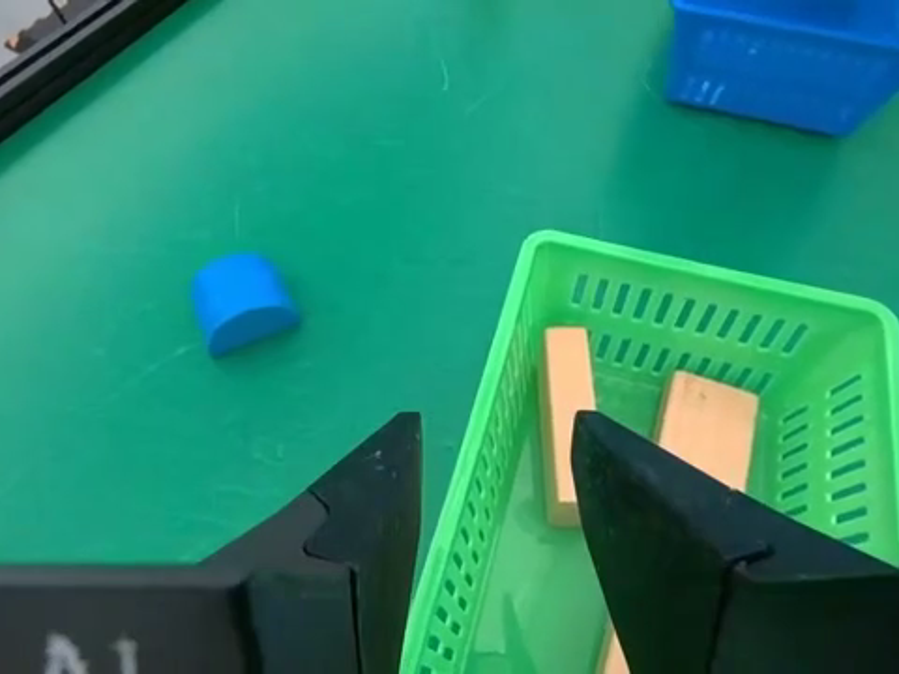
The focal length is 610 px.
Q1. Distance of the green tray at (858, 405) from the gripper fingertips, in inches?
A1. approx. 5.2 inches

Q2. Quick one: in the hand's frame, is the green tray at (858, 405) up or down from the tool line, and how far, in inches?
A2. down by 0.9 inches

